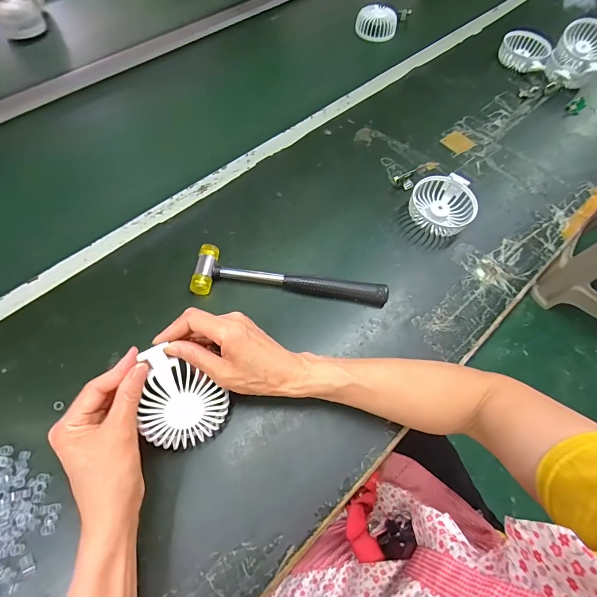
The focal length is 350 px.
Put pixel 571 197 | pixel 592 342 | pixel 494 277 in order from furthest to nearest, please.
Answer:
pixel 592 342, pixel 571 197, pixel 494 277

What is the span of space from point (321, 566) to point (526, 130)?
2.494ft

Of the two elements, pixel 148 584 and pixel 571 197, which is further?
pixel 571 197

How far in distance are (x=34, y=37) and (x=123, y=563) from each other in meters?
0.994

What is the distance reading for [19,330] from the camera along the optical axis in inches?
15.77

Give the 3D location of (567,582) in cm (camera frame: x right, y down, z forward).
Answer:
(14.4, 15.1, 18.7)

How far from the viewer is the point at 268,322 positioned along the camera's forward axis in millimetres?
427

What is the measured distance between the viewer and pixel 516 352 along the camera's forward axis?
45.48 inches

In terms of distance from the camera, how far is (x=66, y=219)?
0.713 m

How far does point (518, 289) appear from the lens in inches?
18.26

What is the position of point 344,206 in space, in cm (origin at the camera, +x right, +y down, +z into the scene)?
(6.8, -13.7, 52.3)

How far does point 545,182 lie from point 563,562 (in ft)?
1.870

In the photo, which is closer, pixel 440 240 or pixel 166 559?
pixel 166 559

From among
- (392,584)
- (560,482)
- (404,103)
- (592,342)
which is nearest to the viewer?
(560,482)

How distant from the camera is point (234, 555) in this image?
320 mm

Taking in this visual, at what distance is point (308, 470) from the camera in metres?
0.357

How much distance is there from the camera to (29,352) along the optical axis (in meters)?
0.391

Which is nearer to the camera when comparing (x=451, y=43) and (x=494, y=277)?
(x=494, y=277)

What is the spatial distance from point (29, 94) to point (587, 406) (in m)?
1.633

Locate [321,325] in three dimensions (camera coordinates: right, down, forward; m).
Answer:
(0.028, 0.033, 0.427)

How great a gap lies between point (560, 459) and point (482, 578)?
95 mm

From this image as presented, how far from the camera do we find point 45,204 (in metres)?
0.687

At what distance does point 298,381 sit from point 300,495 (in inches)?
4.62
